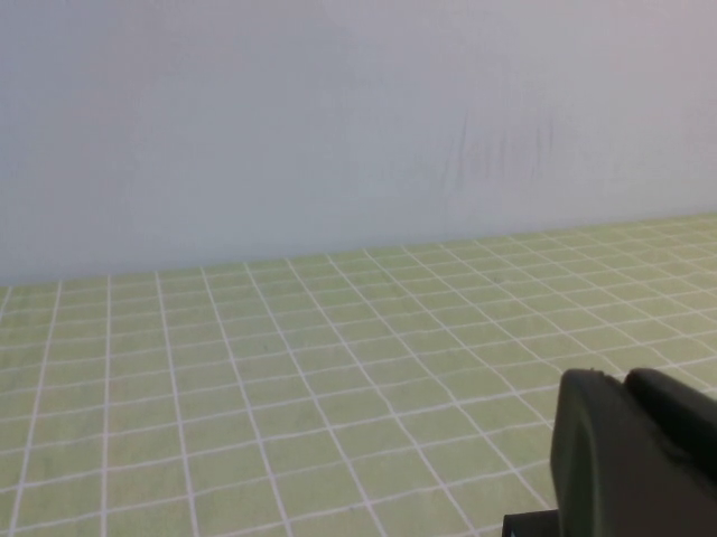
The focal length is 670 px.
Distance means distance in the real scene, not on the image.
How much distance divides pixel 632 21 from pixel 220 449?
691 millimetres

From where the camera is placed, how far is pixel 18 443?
0.447 m

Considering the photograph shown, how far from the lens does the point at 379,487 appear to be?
0.406 meters

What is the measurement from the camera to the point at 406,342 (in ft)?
1.915

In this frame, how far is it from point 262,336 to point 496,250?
348 millimetres

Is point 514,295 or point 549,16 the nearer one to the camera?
point 514,295

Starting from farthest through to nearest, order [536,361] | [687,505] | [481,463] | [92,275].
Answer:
1. [92,275]
2. [536,361]
3. [481,463]
4. [687,505]

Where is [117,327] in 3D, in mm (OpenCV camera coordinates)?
(-213, 45, 610)

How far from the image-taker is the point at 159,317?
63.1 centimetres

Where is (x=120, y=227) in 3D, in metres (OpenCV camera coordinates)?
(-0.245, -0.053, 0.714)

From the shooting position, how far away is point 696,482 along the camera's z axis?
0.078 meters

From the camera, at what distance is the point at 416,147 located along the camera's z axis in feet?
2.566

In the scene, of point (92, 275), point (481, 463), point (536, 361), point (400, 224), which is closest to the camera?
point (481, 463)

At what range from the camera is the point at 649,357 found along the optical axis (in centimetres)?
56.3

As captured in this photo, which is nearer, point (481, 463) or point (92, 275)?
point (481, 463)

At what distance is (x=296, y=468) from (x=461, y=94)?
50.5cm

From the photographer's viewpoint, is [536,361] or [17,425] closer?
[17,425]

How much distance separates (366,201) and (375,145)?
0.217 feet

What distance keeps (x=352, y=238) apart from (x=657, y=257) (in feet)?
1.163

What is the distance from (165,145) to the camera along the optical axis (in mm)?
693

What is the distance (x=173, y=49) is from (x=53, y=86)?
116 millimetres

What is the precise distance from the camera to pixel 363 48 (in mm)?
716

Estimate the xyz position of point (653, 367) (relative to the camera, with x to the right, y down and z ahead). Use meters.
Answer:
(0.239, 0.072, 0.546)
